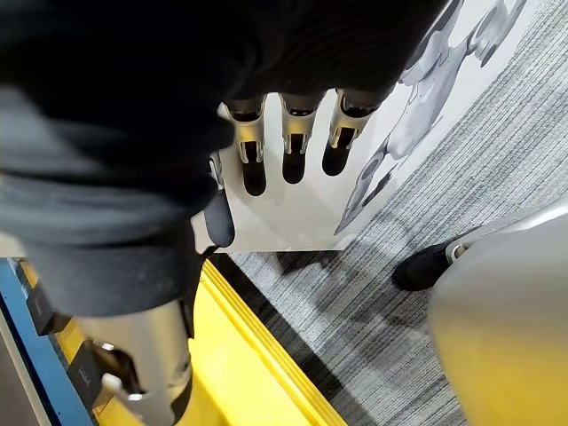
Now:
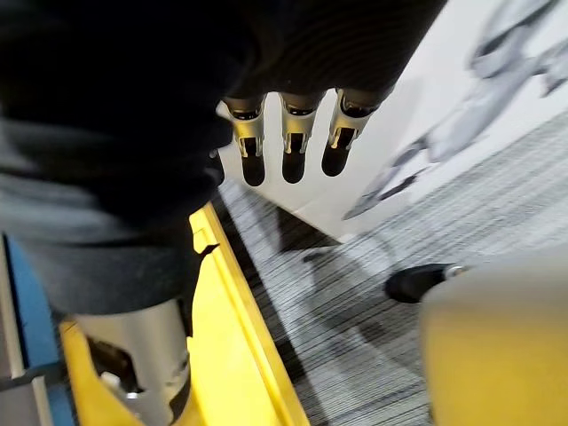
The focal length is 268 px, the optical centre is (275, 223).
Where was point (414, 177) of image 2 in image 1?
[387, 176]
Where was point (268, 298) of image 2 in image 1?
[285, 323]
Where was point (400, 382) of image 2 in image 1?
[438, 371]
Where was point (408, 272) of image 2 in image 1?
[411, 260]
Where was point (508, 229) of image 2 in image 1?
[491, 192]
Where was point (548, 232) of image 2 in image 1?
[529, 185]
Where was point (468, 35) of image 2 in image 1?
hidden
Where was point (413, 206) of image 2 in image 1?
[394, 197]
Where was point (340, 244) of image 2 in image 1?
[338, 251]
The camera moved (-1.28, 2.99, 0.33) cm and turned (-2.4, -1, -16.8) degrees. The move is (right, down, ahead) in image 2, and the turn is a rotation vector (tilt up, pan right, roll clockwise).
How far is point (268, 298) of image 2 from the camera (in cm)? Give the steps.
Same point in image 1: (285, 323)
Lens distortion: small
Without the rotation = (285, 323) rotated by (2.4, 1, 16.8) degrees = (262, 310)
Parallax in y = 310 − 298 = 12 px
Pixels from centre = 310 − 223 = 87 px
Depth = (focal length × move down − pixels from centre × move ahead) / parallax = (268 × 2.99 − 87 × 0.33) / 12 = (801.32 − 28.71) / 12 = 772.61 / 12 = 64.4 cm
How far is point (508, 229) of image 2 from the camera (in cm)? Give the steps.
Same point in image 1: (491, 192)
Lens distortion: small
Without the rotation = (491, 192) rotated by (2.4, 1, 16.8) degrees = (500, 246)
Parallax in y = 246 − 229 = 17 px
Pixels from centre = 246 − 223 = 23 px
Depth = (focal length × move down − pixels from centre × move ahead) / parallax = (268 × 2.99 − 23 × 0.33) / 17 = (801.32 − 7.59) / 17 = 793.73 / 17 = 46.7 cm
